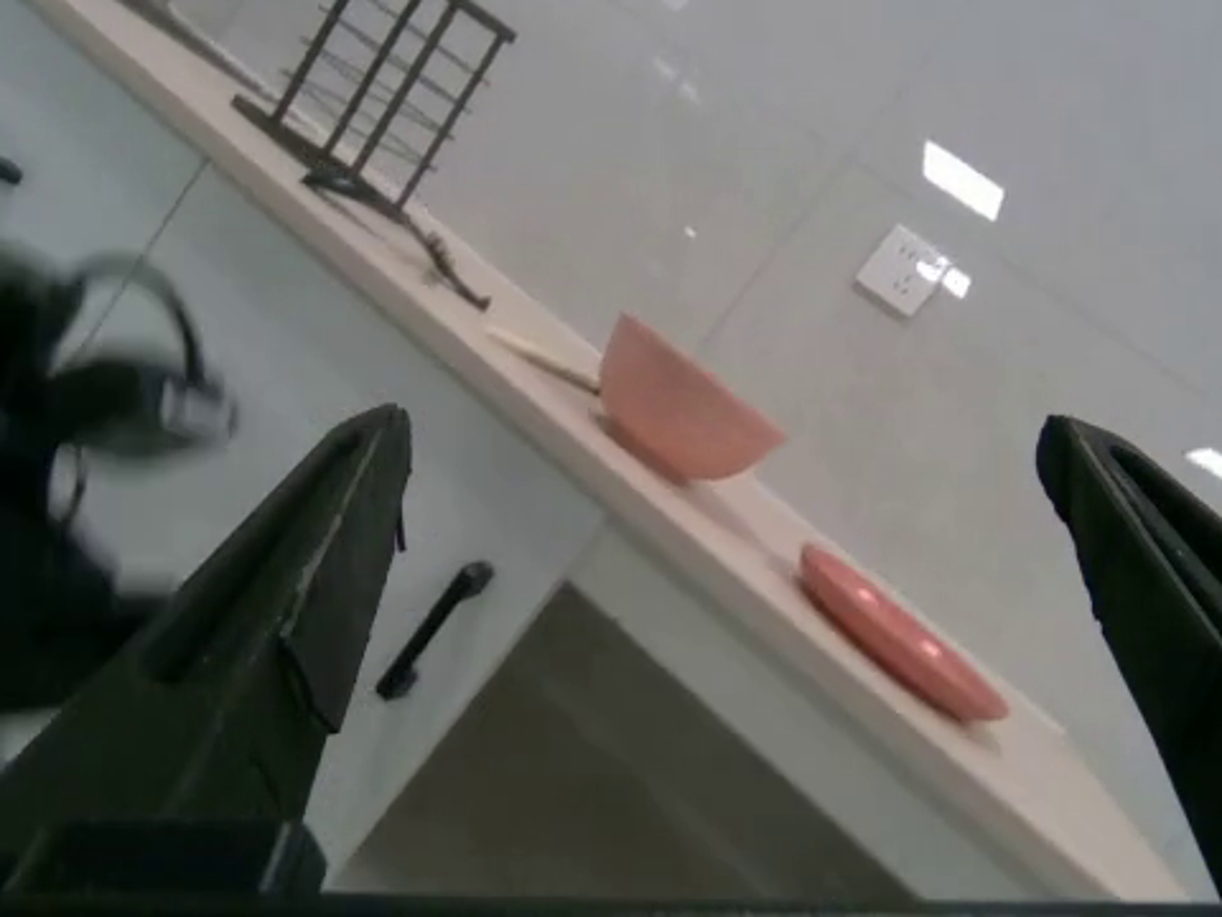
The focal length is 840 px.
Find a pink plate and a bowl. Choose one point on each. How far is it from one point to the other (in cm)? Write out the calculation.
Pink plate: at (871, 620), depth ≈ 50.8 cm
Bowl: at (698, 434), depth ≈ 55.7 cm
Difference in the image plane ≈ 15.4 cm
Depth difference = 55.7 - 50.8 = 4.9 cm
Straight-line distance = √(difference in the image plane² + depth difference²) = √(15.4² + 4.9²) = 16.2 cm
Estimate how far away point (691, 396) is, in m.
0.544
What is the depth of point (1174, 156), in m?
0.923
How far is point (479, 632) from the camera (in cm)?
51.8
